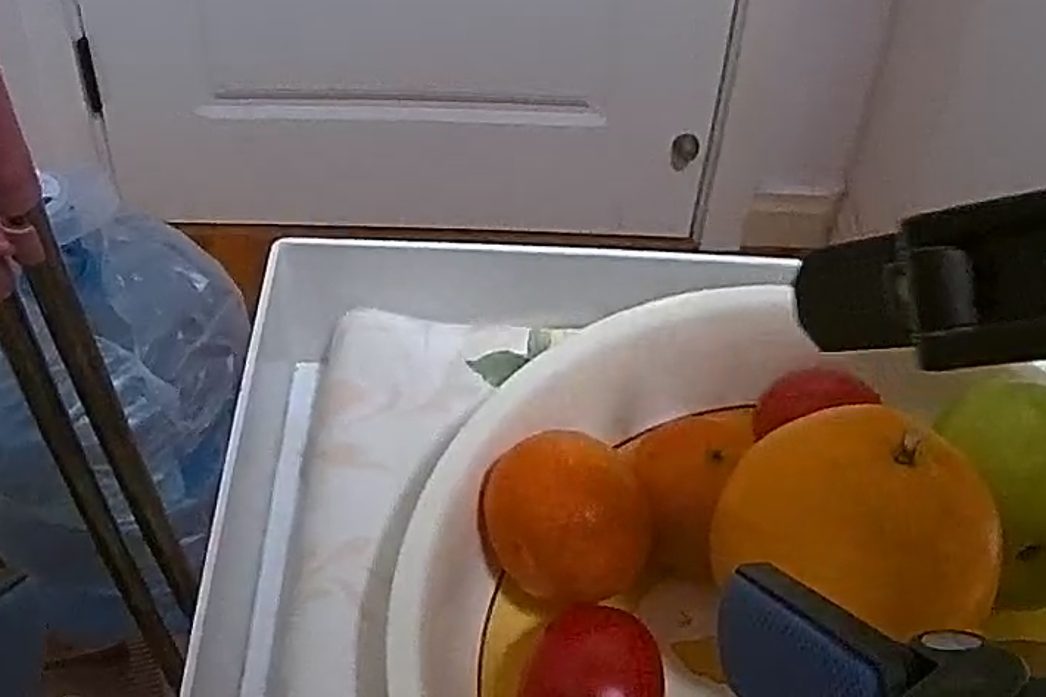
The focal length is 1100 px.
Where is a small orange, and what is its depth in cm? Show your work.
Location: (563, 516)
Opposite edges: (561, 430), (569, 602)
Size in pixels = sqrt((569 - 561)^2 + (602 - 430)^2) = 172 px
Real size: about 3.6 cm
Depth = focal length * real size / size in pixels = 1100 * 3.6 / 172 = 23.0 cm
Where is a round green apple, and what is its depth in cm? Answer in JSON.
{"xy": [1039, 450], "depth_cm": 21.0}
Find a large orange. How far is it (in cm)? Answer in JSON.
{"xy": [858, 503], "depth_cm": 18.4}
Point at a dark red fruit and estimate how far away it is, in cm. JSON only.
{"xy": [597, 675], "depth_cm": 20.5}
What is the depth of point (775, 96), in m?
1.24
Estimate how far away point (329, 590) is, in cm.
24.2
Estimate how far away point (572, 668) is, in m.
0.21
